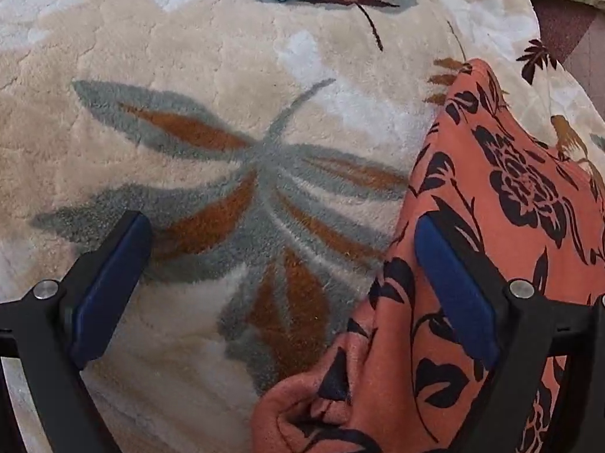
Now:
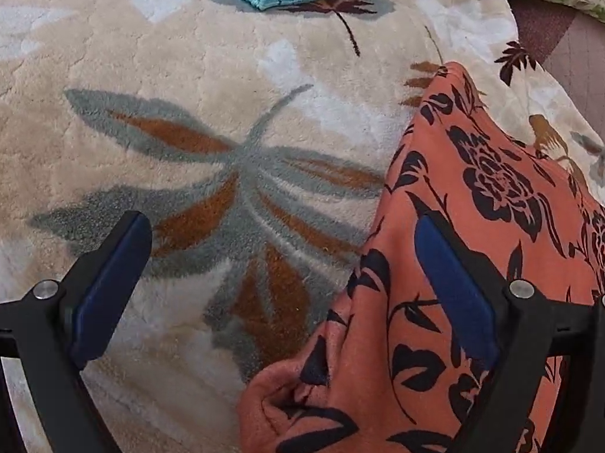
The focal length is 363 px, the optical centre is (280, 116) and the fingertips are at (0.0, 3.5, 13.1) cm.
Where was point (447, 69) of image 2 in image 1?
[471, 66]
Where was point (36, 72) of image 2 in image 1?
[43, 62]
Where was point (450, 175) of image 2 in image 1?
[477, 177]
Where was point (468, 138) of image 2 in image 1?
[493, 139]
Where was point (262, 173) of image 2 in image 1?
[281, 172]
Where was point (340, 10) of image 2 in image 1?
[362, 2]
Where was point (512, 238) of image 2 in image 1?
[538, 244]
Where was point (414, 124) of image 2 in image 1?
[439, 122]
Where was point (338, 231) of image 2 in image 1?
[361, 235]
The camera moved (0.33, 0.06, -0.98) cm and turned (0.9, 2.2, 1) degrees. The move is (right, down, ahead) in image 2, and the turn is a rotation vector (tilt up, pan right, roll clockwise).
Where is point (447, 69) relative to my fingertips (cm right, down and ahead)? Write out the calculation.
Match in image 1: (471, 66)
Lens distortion: too large to triangulate
Depth ≈ 23.7 cm
Right of the camera ≈ 11.8 cm
Down from the camera ≈ -3.3 cm
From the fingertips = (right, down, depth) − fingertips = (11.8, -3.3, 23.7) − (0.0, 3.5, 13.1) = (11.8, -6.8, 10.6) cm
Is that point where the fingertips would close? no
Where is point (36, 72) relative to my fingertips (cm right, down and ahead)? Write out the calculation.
Match in image 1: (43, 62)
Lens distortion: too large to triangulate
Depth ≈ 14.5 cm
Right of the camera ≈ -11.8 cm
Down from the camera ≈ -2.1 cm
From the fingertips = (right, down, depth) − fingertips = (-11.8, -2.1, 14.5) − (0.0, 3.5, 13.1) = (-11.8, -5.6, 1.4) cm
Is that point where the fingertips would close? no
